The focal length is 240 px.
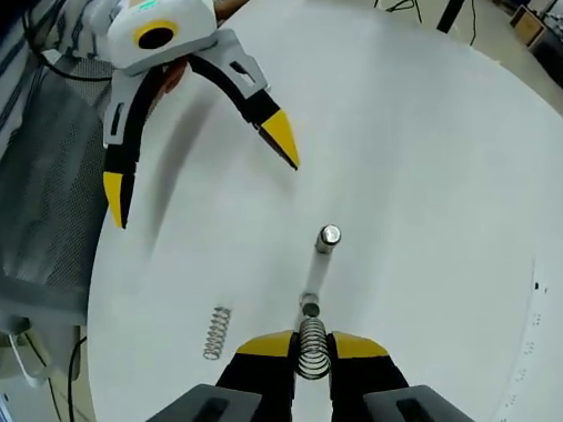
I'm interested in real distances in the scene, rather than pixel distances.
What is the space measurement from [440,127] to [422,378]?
0.295m

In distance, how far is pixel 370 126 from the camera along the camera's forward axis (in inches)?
9.42

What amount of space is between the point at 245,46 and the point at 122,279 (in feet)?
1.182

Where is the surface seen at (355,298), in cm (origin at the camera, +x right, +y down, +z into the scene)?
(6.6, 7.8, 19.2)

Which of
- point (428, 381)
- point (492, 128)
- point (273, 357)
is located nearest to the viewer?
point (273, 357)

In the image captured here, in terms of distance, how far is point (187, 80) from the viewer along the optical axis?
0.287 m

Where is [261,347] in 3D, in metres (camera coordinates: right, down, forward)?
(-0.010, 0.057, 0.088)

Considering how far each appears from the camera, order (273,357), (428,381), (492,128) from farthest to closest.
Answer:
(492,128) → (428,381) → (273,357)

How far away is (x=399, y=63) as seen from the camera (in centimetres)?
27.0

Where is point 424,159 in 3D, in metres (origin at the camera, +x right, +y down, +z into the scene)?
(0.157, -0.061, 0.223)

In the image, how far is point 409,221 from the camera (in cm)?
20.6

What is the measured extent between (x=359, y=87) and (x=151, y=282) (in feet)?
1.081

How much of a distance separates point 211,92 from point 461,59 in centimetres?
44.6

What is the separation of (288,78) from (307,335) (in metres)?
0.284

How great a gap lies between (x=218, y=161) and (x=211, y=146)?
2.3 cm

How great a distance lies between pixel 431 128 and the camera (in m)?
0.234

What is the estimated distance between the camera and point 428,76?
0.858 ft

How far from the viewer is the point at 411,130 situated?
235 mm

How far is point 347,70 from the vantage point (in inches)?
10.52

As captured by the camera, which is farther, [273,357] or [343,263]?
[343,263]

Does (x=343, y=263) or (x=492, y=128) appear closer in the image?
(x=343, y=263)

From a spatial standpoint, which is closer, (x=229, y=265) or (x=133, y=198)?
(x=229, y=265)

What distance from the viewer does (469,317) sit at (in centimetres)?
17.1
